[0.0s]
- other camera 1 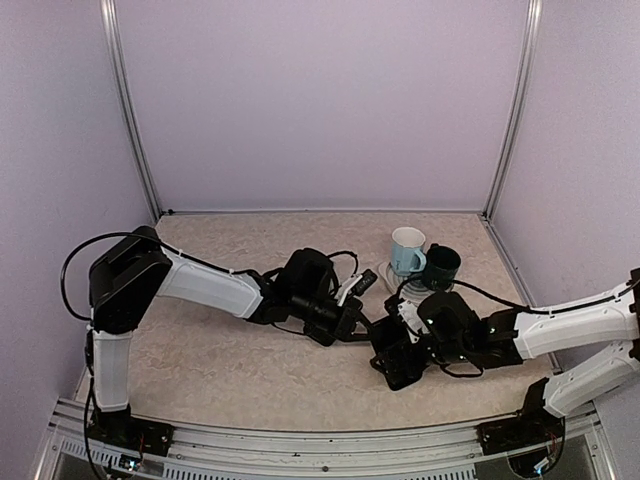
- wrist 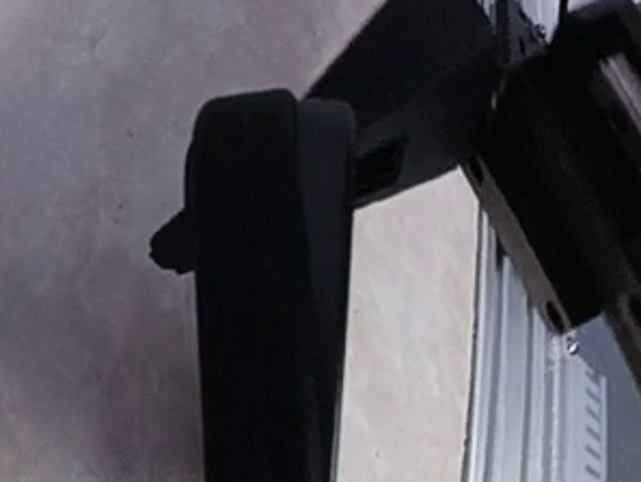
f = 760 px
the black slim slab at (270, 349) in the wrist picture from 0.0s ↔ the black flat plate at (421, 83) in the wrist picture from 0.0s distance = 7.0 cm
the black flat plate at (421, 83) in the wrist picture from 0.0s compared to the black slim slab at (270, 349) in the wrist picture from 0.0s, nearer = the black slim slab
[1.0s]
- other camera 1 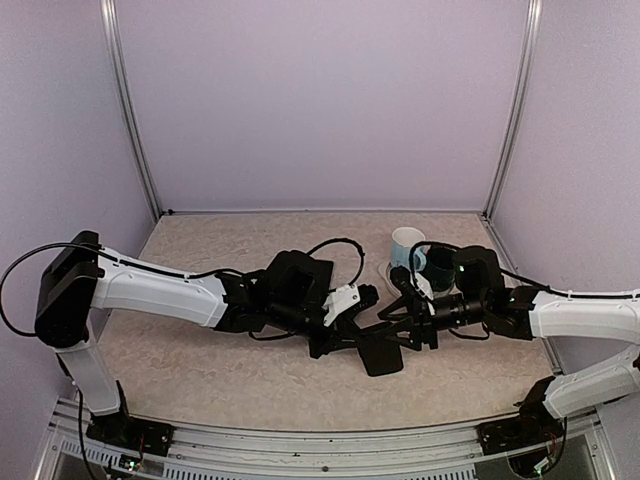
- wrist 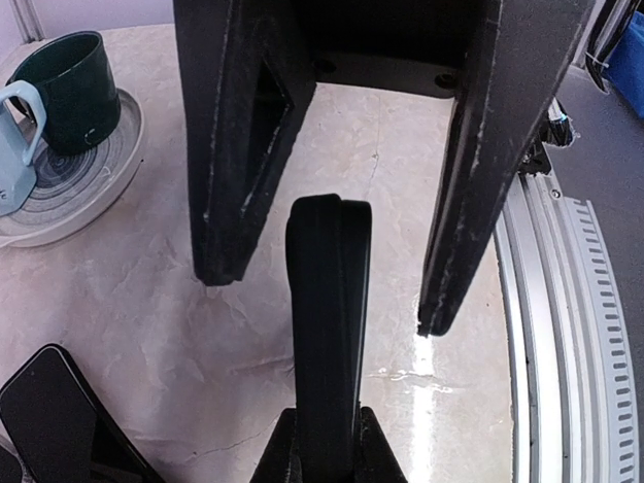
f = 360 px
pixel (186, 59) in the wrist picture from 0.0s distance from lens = 23.6 cm
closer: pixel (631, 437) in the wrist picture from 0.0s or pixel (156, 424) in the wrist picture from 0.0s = pixel (156, 424) in the wrist picture from 0.0s
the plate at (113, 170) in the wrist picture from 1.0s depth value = 26.8 cm
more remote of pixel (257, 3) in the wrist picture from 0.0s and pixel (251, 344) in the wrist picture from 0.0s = pixel (257, 3) in the wrist picture from 0.0s
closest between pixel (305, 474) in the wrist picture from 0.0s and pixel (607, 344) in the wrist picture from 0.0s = pixel (305, 474) in the wrist picture from 0.0s
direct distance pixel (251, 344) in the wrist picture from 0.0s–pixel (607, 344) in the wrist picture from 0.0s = 39.4 cm
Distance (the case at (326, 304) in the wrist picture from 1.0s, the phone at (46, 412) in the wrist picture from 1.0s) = 22.0 cm
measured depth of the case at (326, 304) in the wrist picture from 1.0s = 7.2 cm
